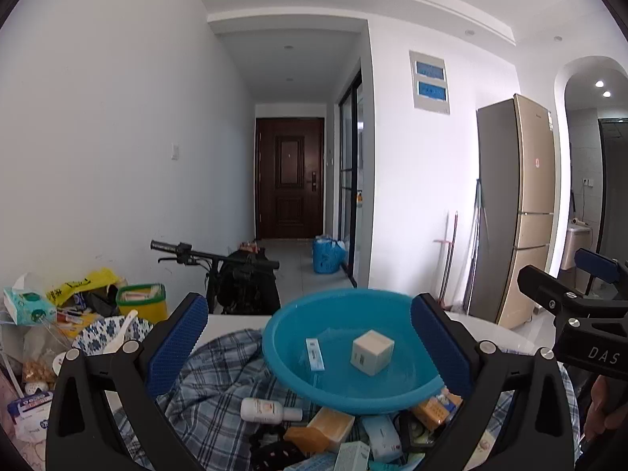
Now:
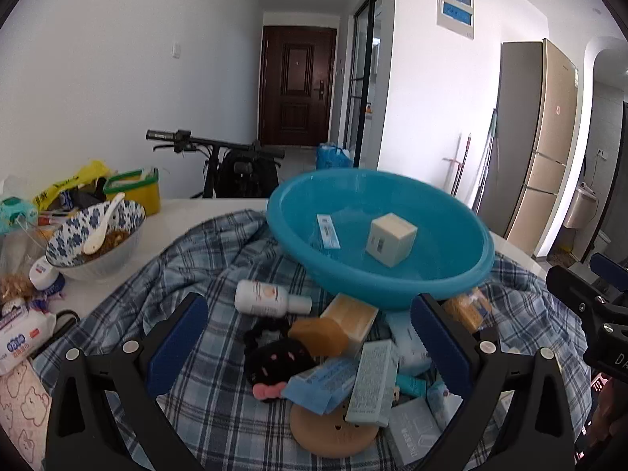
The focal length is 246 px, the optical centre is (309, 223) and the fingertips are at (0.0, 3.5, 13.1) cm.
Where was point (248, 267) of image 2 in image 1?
[250, 385]
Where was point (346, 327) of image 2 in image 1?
[327, 433]
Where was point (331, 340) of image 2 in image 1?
[315, 442]
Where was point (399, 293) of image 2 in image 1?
[369, 408]
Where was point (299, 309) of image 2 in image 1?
[293, 418]
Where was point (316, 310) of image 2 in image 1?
[307, 417]
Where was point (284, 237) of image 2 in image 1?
[276, 369]
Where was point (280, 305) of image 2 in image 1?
[277, 416]
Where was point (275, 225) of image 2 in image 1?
[269, 356]
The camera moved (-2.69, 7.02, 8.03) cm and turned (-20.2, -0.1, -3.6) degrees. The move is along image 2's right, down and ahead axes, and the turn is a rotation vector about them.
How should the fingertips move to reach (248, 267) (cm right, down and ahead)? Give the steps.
In image 1: (250, 385)
Lens distortion: too large to triangulate
Estimated depth ~ 32.4 cm
Right of the camera ~ -8.3 cm
Down from the camera ~ 6.1 cm
Offset = (right, down, depth) - fingertips = (-8.3, 6.1, 32.4) - (0.0, 3.5, 13.1) = (-8.3, 2.6, 19.3) cm
Between the fingers? no
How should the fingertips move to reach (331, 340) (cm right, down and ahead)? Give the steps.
In image 1: (315, 442)
Lens distortion: too large to triangulate
Estimated depth ~ 21.0 cm
Right of the camera ~ 2.0 cm
Down from the camera ~ 10.9 cm
Offset = (right, down, depth) - fingertips = (2.0, 10.9, 21.0) - (0.0, 3.5, 13.1) = (2.0, 7.4, 7.9) cm
Between the fingers? no
